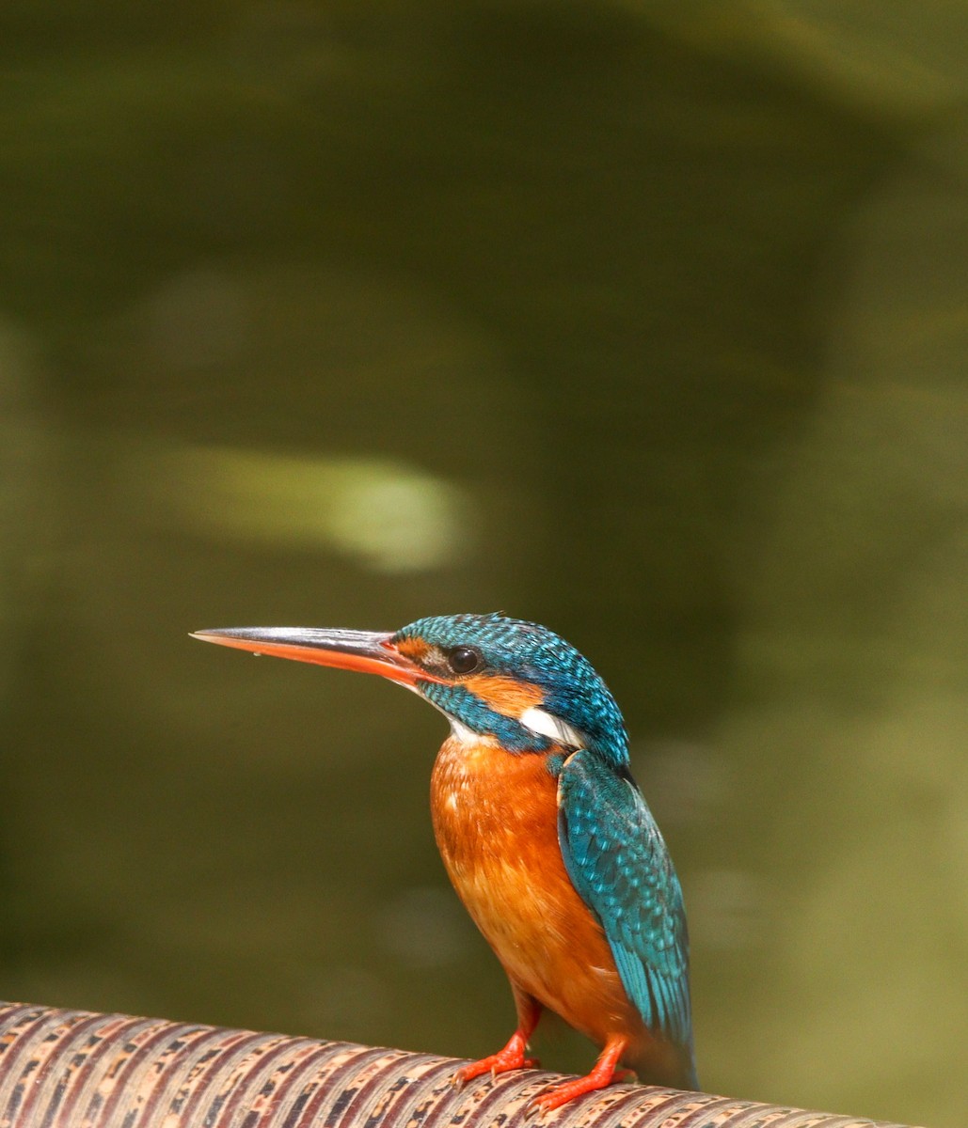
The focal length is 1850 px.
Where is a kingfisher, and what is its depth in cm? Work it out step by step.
Position in the image: (538, 834)
Opposite edges: (420, 620), (677, 1088)
Span in pixels = √((677 - 420)² + (1088 - 620)²) = 534 px
Physical span ≈ 10.8 cm
Depth = focal length × physical span / span in pixels = 1850 × 10.8 / 534 = 37.4 cm
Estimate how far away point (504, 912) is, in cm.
36.8
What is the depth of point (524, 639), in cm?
37.6
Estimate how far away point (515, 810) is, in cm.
36.8
